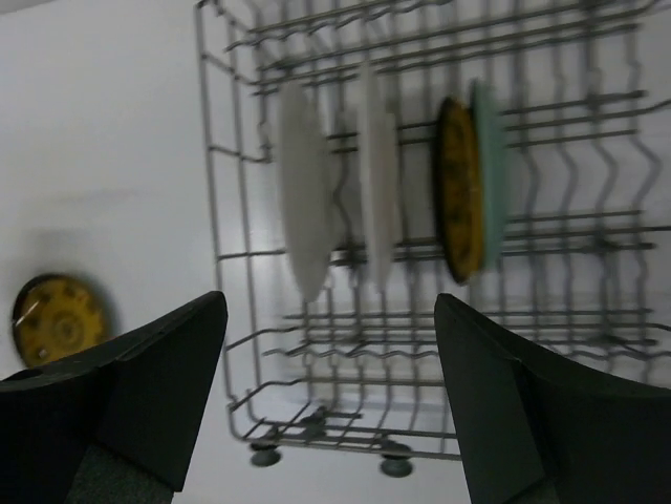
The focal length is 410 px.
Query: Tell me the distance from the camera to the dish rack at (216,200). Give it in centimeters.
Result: 46.9 cm
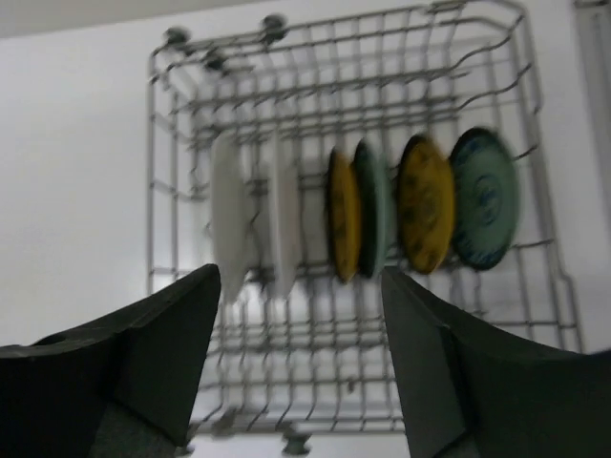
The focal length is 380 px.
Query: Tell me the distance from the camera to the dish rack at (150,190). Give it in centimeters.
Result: 51.5 cm
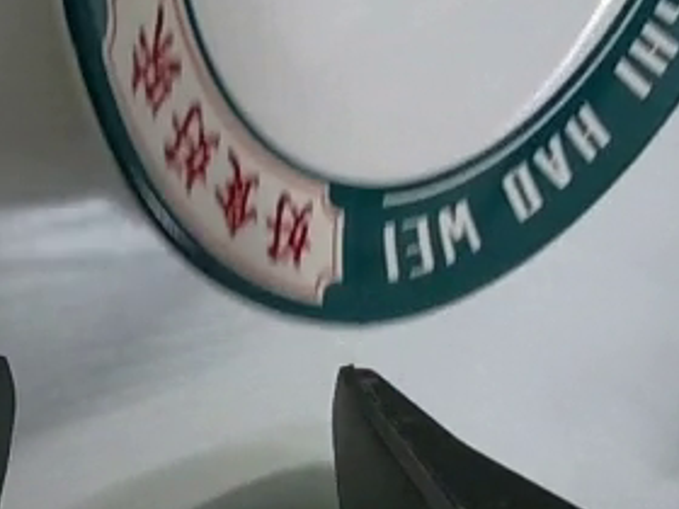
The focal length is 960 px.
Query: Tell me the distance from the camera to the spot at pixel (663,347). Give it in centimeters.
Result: 35.2 cm
